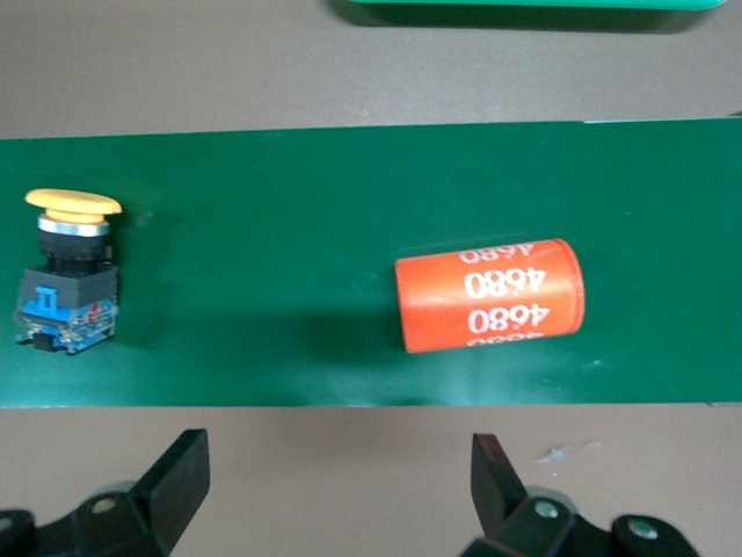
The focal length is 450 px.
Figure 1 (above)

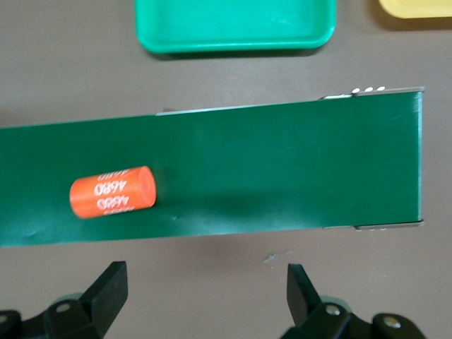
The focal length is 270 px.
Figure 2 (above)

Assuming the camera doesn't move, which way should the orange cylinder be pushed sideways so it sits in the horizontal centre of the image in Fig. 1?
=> left
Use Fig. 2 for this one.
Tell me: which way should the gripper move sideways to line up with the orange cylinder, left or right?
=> left
